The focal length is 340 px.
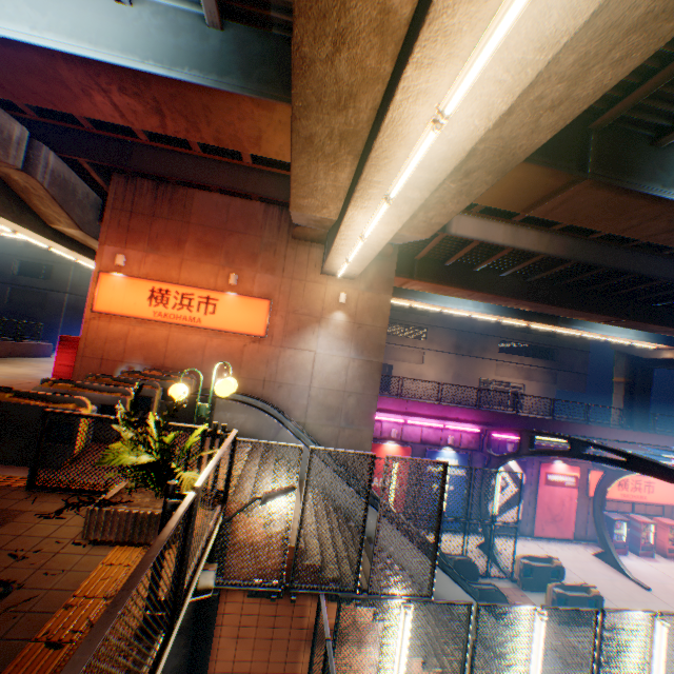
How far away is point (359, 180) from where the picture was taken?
6.73 m

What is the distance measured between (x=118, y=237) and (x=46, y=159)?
372cm

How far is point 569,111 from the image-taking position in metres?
5.11

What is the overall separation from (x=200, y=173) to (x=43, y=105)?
251 inches

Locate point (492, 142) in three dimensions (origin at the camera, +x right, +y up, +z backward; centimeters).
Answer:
(277, 347, -601)

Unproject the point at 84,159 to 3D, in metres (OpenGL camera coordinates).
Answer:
(-10.20, 7.18, -13.63)

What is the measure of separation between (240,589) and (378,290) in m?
11.8

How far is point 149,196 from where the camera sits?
13.8 meters

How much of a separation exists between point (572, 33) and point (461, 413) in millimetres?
18745

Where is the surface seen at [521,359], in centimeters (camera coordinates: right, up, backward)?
(2369, -290, -4319)

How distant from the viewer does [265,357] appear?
1420 cm

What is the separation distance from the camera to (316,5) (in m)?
4.11

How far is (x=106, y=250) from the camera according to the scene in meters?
13.5

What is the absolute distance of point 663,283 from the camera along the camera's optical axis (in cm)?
1880

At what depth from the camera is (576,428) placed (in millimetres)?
20859

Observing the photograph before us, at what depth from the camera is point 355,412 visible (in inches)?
576

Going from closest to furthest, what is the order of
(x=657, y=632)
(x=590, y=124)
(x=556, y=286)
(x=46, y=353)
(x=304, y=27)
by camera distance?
(x=304, y=27)
(x=657, y=632)
(x=590, y=124)
(x=556, y=286)
(x=46, y=353)

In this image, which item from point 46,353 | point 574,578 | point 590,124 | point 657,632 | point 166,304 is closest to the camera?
point 657,632

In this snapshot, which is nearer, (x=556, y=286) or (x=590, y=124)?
(x=590, y=124)

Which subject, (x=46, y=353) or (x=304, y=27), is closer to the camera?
(x=304, y=27)

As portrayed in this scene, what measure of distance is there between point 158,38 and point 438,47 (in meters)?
6.17

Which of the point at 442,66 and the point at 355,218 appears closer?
the point at 442,66

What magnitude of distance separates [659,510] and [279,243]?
92.8 feet
